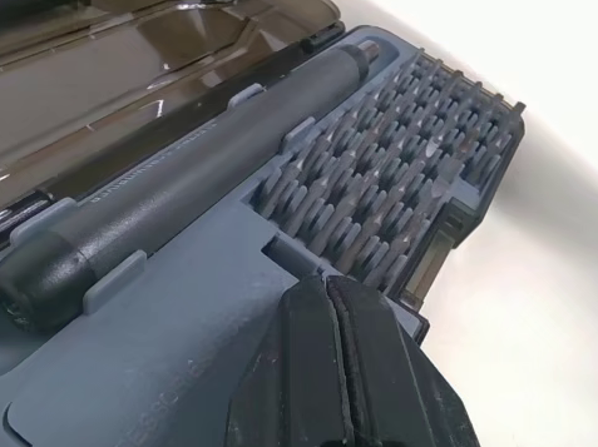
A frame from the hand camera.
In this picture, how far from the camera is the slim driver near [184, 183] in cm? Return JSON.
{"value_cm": 10.2}

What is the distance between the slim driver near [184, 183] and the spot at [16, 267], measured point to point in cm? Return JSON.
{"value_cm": 3.6}

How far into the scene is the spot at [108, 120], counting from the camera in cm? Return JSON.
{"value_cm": 13.4}

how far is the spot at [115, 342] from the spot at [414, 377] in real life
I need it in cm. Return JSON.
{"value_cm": 5.0}

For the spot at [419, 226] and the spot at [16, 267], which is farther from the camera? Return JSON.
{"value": "spot at [419, 226]"}

